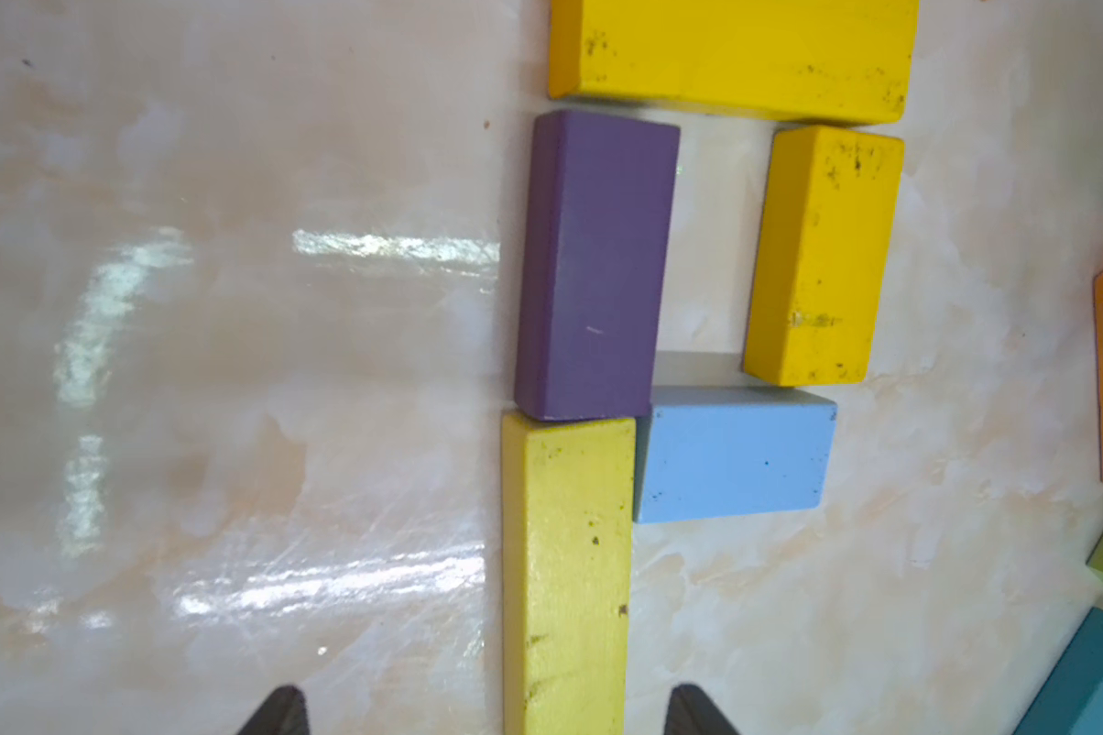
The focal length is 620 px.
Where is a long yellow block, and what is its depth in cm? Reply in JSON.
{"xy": [734, 16], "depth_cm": 12.9}
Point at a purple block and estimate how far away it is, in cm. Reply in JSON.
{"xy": [596, 265], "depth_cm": 13.0}
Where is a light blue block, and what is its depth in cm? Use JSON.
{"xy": [734, 466], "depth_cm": 15.5}
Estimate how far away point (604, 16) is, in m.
0.119
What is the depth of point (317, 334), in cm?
12.7
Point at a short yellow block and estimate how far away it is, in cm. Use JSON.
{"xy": [823, 256], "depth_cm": 15.2}
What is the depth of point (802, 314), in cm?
15.3
